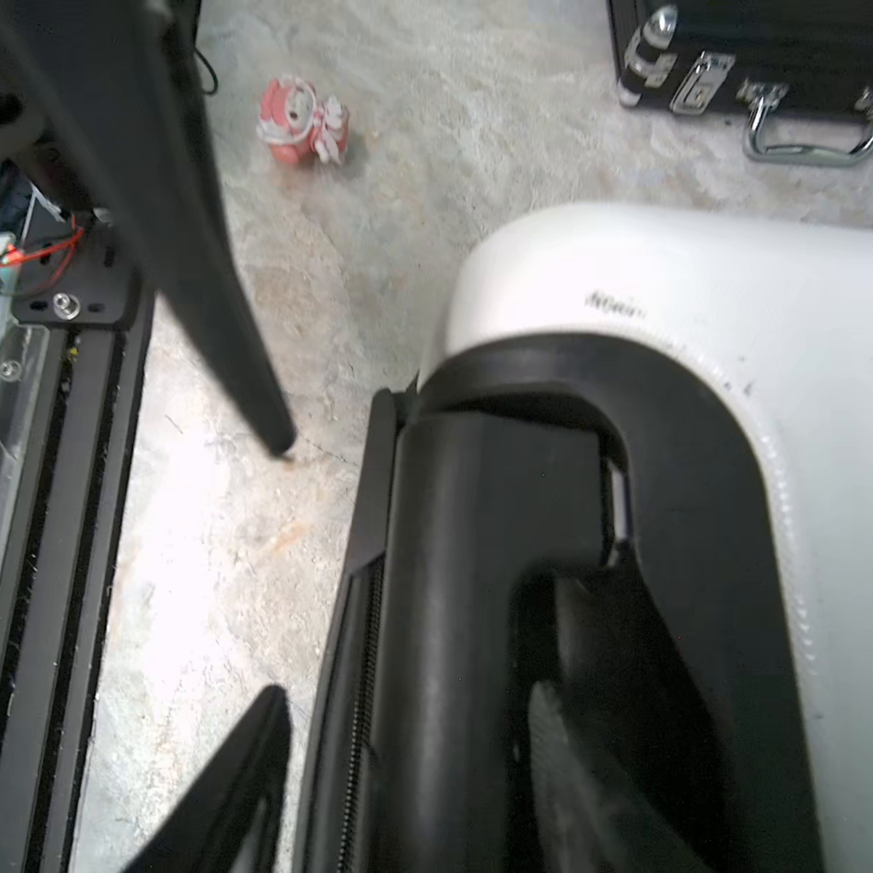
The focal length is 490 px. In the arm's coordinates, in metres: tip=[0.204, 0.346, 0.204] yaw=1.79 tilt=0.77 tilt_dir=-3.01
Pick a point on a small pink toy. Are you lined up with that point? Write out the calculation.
Small pink toy: pixel (302, 125)
Spot straight below the gripper: (369, 635)
Offset right in the image ≈ -0.054 m
Offset up in the image ≈ 0.305 m
Image right, in the arm's axes = (cos(yaw), sin(yaw)) = (cos(1.79), sin(1.79)) = (-0.217, 0.976)
Image up, in the arm's axes = (-sin(yaw), cos(yaw)) = (-0.976, -0.217)
Move = offset right · image right + offset up · image up = -0.054 · (-0.217, 0.976) + 0.305 · (-0.976, -0.217) = (-0.286, -0.119) m
Target = tip + move = (0.204, 0.346) + (-0.286, -0.119) = (-0.082, 0.227) m
Length of the move = √((-0.286)² + (-0.119)²) = 0.310 m
Lined up (within 0.02 m)? 0.310 ≥ 0.02, so no
